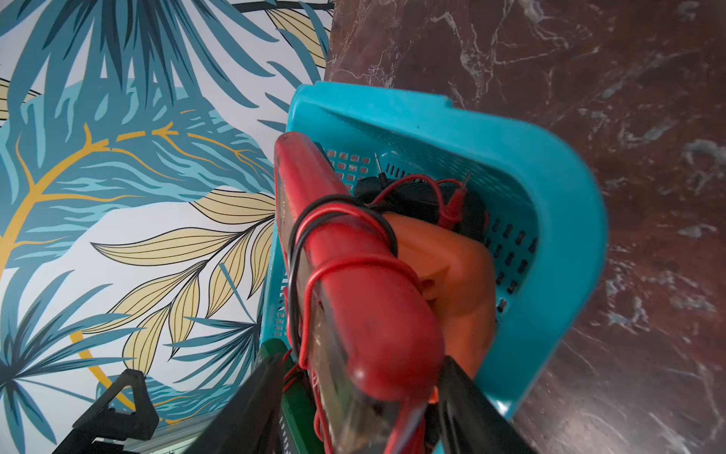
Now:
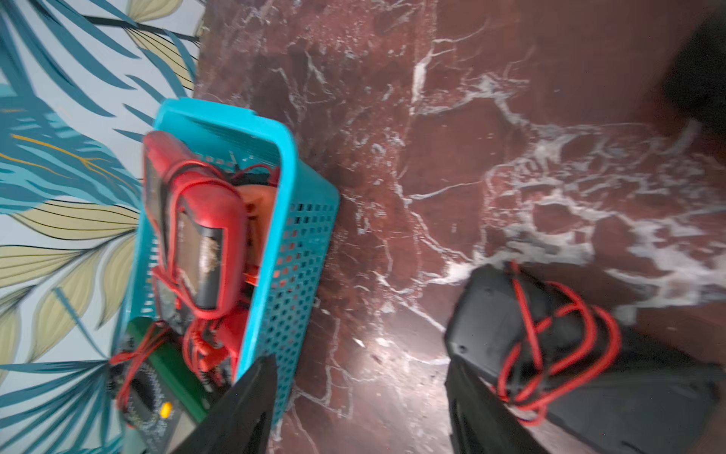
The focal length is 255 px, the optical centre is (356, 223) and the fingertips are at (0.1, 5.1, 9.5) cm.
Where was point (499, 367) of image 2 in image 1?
out of view
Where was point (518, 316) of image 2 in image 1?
out of view
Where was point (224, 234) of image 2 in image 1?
[397, 410]
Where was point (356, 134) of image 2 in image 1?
[629, 117]
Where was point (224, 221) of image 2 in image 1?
[399, 384]
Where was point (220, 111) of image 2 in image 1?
[370, 99]
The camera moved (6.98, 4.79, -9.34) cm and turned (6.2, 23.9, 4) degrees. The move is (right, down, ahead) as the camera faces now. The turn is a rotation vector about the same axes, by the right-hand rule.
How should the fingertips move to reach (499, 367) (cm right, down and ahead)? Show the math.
Match in image 1: out of view, so can't triangulate
Estimated depth ≈ 15.7 cm
Right of the camera ≈ 8.8 cm
Down from the camera ≈ 8.3 cm
Offset = (right, down, depth) − fingertips = (8.8, 8.3, 15.7) − (0.1, 5.1, 9.5) = (8.7, 3.2, 6.2) cm
If I closed now, would that point be between the fingertips? no
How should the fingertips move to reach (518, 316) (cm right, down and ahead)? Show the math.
Match in image 1: out of view, so can't triangulate
Estimated depth ≈ 15.3 cm
Right of the camera ≈ 9.7 cm
Down from the camera ≈ 5.2 cm
Offset = (right, down, depth) − fingertips = (9.7, 5.2, 15.3) − (0.1, 5.1, 9.5) = (9.6, 0.1, 5.8) cm
If I closed now, would that point be between the fingertips? no
